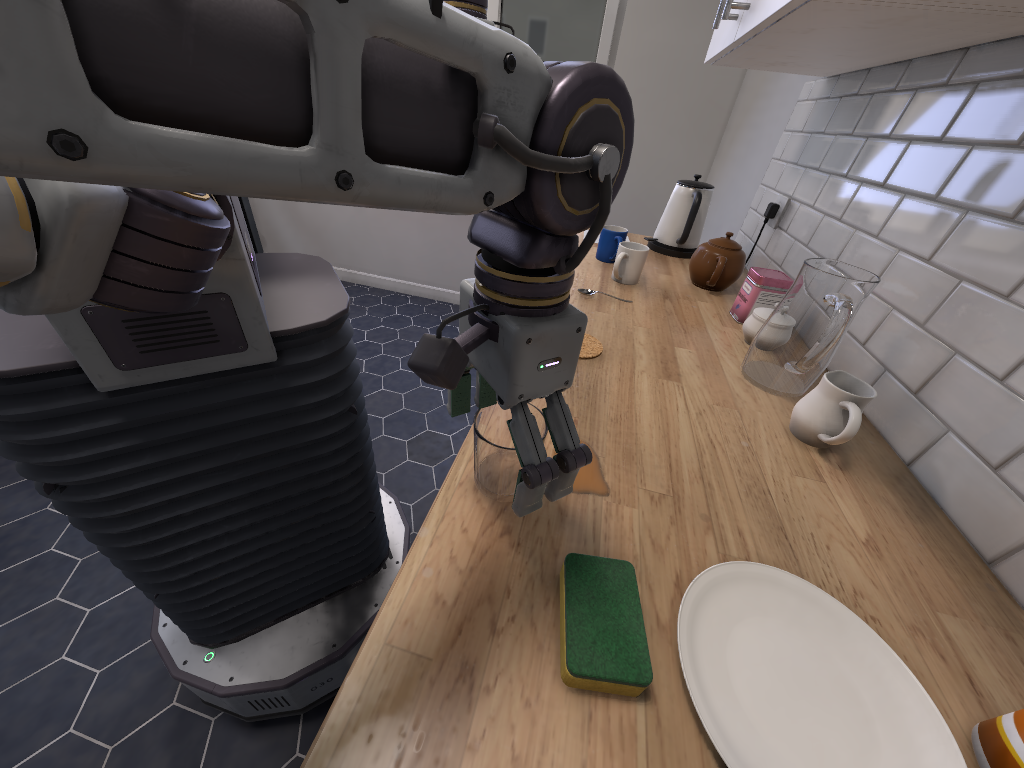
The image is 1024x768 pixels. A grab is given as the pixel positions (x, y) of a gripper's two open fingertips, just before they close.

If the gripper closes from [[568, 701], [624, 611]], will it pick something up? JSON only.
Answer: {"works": false, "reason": "finger_hits_object"}

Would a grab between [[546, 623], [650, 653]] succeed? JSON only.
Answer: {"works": true}

